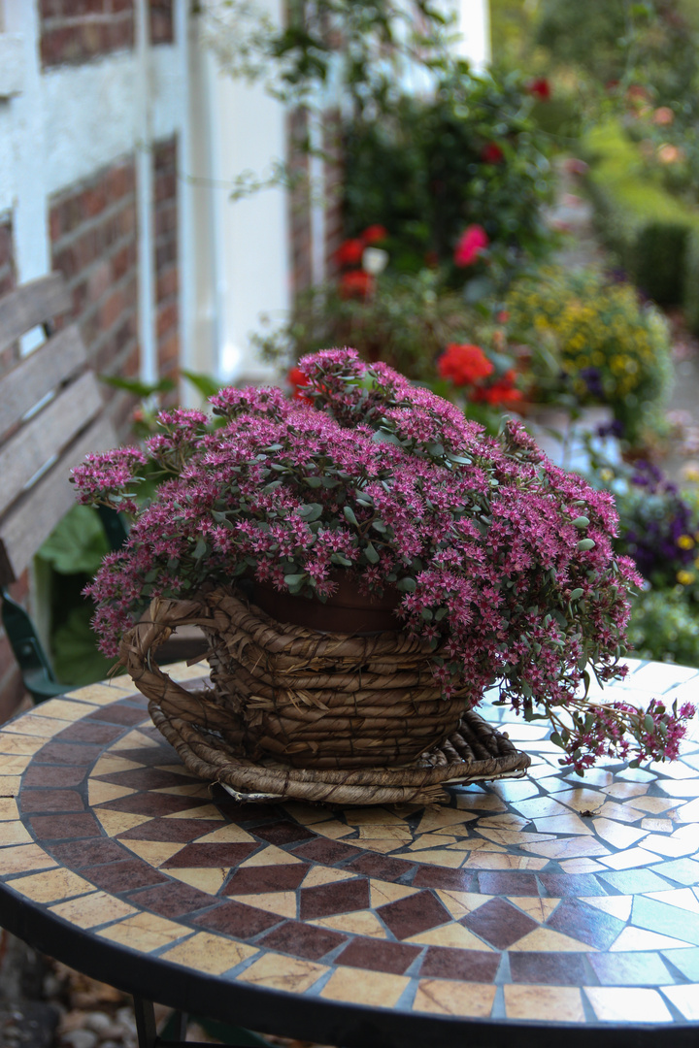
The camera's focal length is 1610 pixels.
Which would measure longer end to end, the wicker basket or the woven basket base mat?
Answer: Larger one: the wicker basket.
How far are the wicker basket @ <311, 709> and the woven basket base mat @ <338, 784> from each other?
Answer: That's roughly 5.4 centimetres.
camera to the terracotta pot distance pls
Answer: Estimated at 107.5 centimetres.
